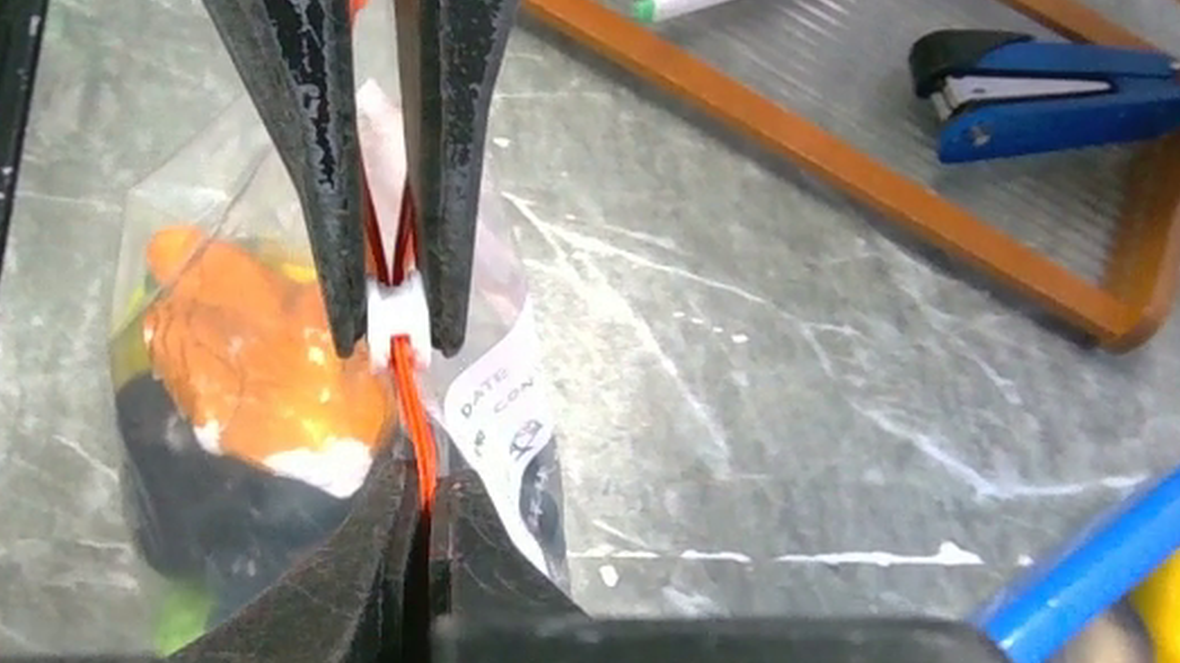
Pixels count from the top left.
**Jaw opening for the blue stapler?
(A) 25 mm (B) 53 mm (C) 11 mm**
(B)

